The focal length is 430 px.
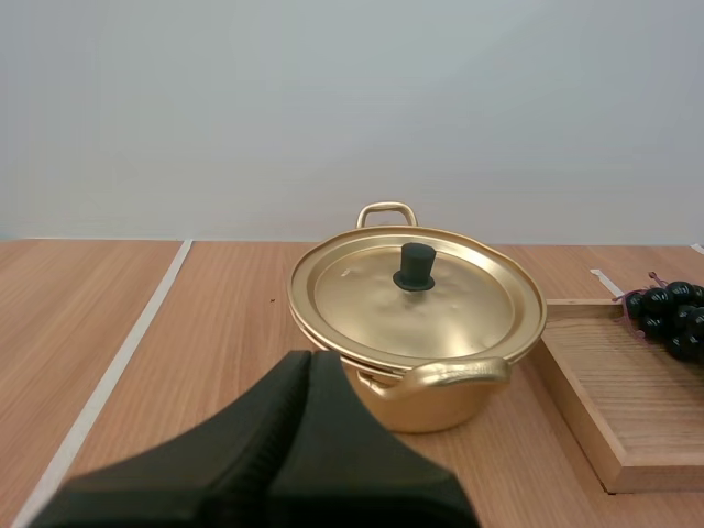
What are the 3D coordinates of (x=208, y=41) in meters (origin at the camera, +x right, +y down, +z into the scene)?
(-0.136, -0.200, 0.382)

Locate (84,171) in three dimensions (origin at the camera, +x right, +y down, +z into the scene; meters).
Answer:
(-0.284, -0.095, 0.436)

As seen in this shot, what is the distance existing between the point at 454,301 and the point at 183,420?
0.618ft

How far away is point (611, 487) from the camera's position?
240 millimetres

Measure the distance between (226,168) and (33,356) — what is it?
0.24 metres

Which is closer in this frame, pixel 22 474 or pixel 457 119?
pixel 22 474

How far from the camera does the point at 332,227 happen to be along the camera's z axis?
484 mm

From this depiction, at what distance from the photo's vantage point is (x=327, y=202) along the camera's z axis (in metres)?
0.47

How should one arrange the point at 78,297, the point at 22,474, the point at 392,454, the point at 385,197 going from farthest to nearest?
the point at 385,197 → the point at 78,297 → the point at 22,474 → the point at 392,454

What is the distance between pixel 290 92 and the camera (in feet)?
1.34

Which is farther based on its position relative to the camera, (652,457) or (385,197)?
(385,197)

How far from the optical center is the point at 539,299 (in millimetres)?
279

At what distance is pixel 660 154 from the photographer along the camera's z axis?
0.46m

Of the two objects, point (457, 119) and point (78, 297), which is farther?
point (457, 119)

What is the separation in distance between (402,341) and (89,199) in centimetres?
39.5

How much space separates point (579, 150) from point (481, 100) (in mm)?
125

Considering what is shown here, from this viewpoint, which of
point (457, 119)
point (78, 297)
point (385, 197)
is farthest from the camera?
point (385, 197)

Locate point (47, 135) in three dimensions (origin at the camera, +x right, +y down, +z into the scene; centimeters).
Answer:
(-30.7, -12.5, 41.6)

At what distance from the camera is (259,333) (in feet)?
1.15

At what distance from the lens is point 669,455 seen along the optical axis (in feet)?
0.78

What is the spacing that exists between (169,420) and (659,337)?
1.203ft

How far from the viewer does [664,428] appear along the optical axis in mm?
272

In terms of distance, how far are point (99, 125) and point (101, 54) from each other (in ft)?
0.22
